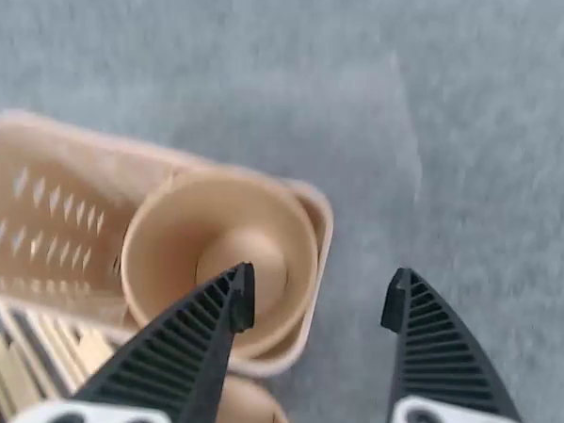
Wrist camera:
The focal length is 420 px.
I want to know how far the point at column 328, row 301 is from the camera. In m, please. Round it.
0.32m
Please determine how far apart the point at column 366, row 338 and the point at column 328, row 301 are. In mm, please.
39mm
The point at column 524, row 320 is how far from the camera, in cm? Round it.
32cm
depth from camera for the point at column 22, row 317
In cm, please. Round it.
31cm
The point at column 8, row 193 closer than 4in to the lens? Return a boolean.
False
